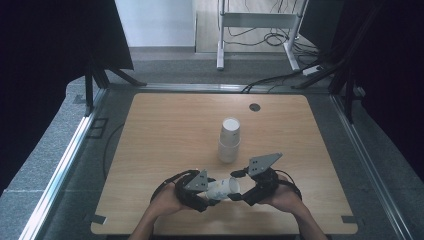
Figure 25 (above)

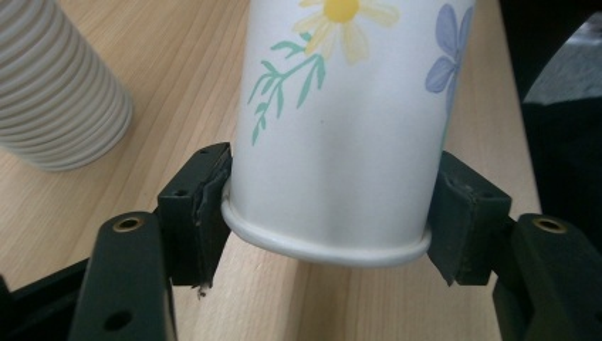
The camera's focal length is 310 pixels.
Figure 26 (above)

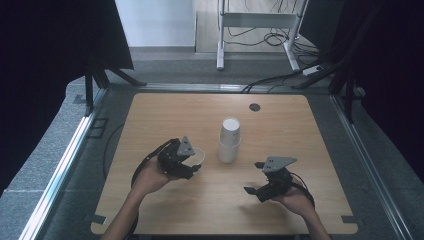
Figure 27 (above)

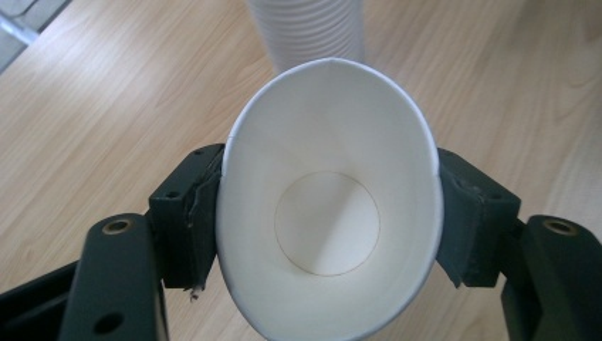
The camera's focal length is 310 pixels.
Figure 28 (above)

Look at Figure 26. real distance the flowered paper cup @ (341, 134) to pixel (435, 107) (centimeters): 2.2
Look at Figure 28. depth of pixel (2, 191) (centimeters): 27.5
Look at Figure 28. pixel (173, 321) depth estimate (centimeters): 20.4
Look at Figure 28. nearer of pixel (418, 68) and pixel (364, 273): pixel (364, 273)
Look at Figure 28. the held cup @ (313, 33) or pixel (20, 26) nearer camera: held cup @ (313, 33)
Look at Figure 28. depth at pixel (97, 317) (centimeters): 4.9
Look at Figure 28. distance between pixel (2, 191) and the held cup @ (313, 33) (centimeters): 30.8
